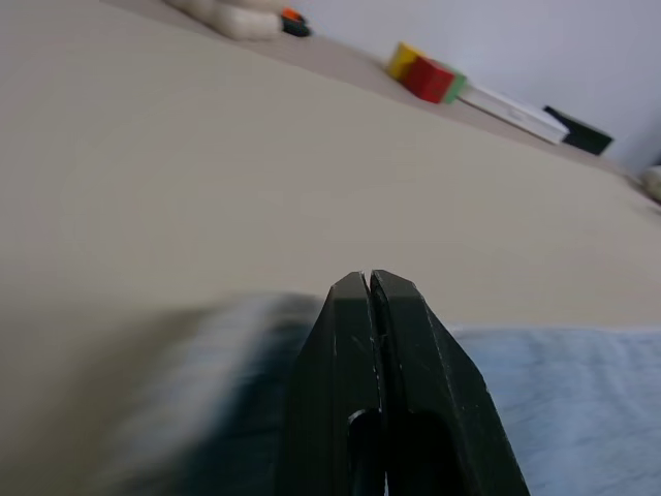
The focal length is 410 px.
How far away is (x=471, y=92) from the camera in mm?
603

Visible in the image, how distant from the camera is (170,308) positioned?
0.105 meters

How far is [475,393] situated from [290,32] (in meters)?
0.504

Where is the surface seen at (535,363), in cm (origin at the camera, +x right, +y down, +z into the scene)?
(7.0, 3.9, 13.6)

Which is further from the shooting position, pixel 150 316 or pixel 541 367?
pixel 541 367

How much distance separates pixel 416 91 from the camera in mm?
494

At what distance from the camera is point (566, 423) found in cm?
12.2

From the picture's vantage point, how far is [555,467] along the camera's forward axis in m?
0.109

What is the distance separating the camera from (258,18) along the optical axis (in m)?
0.369

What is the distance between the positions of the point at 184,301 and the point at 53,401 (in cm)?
3.6

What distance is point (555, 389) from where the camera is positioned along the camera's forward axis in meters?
0.131

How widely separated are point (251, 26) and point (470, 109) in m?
0.364

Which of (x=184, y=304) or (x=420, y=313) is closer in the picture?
(x=420, y=313)

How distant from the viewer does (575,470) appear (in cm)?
11.1

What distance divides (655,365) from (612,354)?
0.084ft

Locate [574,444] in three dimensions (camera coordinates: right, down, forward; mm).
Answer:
(72, 57, 117)

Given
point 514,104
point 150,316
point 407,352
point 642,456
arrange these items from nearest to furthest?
1. point 407,352
2. point 150,316
3. point 642,456
4. point 514,104

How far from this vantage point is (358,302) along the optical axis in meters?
0.078

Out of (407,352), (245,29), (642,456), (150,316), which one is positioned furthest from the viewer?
(245,29)

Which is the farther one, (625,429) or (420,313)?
(625,429)

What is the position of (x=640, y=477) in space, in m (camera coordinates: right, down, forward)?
(0.093, 0.068, 0.120)

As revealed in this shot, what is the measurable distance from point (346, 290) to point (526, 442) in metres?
0.073

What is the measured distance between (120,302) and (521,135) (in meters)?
0.635
